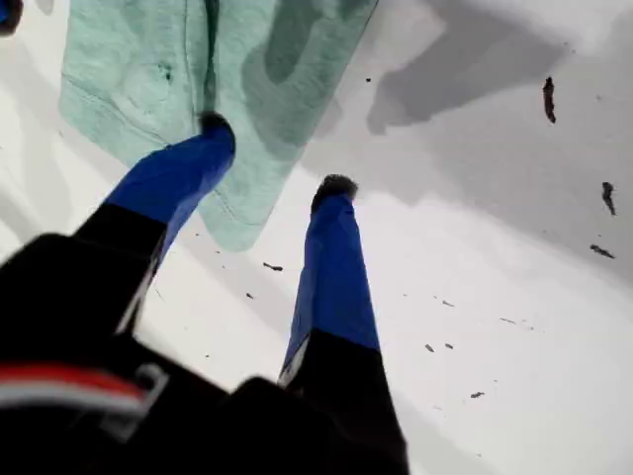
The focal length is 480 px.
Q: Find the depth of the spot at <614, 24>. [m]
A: 0.112 meters.
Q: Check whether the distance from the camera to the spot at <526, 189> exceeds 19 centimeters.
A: No.
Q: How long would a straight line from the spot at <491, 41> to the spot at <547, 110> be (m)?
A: 0.024 meters.
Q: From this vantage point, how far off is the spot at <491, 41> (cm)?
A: 12.9 centimeters.
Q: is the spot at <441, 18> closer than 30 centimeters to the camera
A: Yes.
